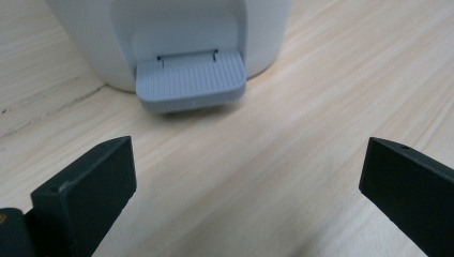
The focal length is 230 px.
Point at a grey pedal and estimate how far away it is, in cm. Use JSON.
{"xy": [191, 81], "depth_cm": 14.2}
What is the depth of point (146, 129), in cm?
15.9
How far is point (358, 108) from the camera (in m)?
0.166
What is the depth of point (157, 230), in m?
0.121
